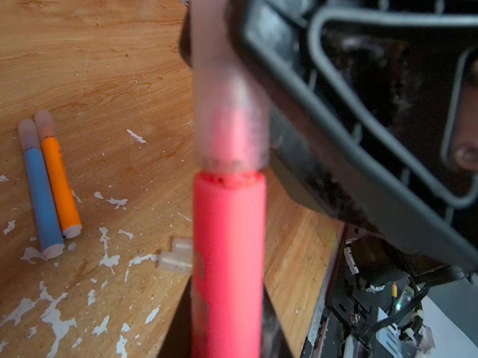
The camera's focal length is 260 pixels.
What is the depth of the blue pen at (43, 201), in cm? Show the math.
Actual span ≈ 13.5 cm
Edge pixels: (27, 119), (54, 257)
Span in pixels = √((54 − 27)² + (257 − 119)²) = 141 px
Depth = focal length × actual span ÷ span in pixels = 260 × 13.5 ÷ 141 = 24.9 cm
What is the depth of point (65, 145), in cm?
27.9
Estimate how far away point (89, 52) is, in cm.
38.3
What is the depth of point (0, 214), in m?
0.214
